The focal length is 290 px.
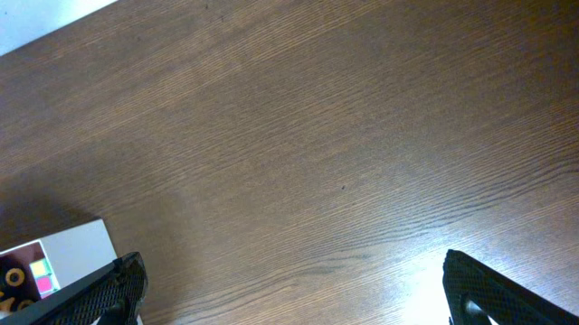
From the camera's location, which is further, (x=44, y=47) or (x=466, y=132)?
(x=44, y=47)

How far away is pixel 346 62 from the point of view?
0.358 meters

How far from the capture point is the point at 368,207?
1.175 ft

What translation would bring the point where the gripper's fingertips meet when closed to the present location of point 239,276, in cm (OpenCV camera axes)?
(-6.0, 11.1, 27.4)

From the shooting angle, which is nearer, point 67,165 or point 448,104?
point 448,104

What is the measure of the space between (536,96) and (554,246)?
181 mm

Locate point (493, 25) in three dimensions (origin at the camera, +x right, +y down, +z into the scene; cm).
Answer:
(24.7, -16.3, 34.7)

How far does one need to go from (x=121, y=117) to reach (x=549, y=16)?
535mm

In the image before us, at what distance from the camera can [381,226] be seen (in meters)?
0.357

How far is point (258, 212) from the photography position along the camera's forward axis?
36.6cm

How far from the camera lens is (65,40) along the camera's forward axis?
1.241 feet

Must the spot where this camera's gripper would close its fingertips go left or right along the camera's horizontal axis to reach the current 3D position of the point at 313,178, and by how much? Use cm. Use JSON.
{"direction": "right", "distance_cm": 3.3}

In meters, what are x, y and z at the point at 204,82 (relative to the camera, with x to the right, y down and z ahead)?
(-0.103, -0.099, 0.369)

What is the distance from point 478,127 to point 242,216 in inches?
12.02

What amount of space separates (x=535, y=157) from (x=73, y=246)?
21.29 inches

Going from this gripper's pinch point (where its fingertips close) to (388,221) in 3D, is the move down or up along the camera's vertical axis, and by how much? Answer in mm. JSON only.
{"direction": "down", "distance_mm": 39}

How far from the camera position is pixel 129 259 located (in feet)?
0.285

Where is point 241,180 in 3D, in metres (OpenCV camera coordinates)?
(-0.057, 0.023, 0.367)

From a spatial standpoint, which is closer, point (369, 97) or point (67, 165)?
point (369, 97)

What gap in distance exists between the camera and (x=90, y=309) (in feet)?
0.229

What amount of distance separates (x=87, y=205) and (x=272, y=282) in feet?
0.854

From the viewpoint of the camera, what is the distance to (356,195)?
35.9 cm

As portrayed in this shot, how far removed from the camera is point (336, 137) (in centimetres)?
36.0

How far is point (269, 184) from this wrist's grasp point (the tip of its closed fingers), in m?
0.271

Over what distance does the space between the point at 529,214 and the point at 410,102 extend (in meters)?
0.195
